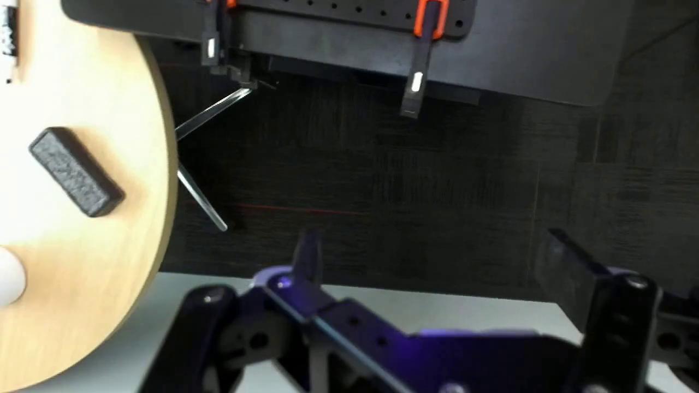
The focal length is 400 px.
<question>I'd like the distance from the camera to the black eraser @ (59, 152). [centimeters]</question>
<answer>about 52.4 centimeters</answer>
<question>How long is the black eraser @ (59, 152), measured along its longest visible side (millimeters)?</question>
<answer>about 130 millimeters</answer>
